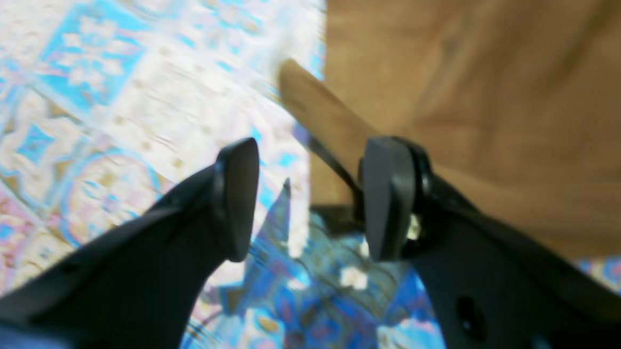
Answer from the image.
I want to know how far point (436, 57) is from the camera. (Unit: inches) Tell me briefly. 8.2 in from the camera.
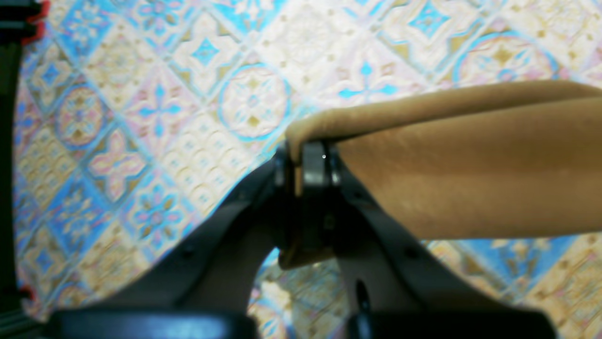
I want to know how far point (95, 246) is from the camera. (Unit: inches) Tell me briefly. 13.1 in from the camera.
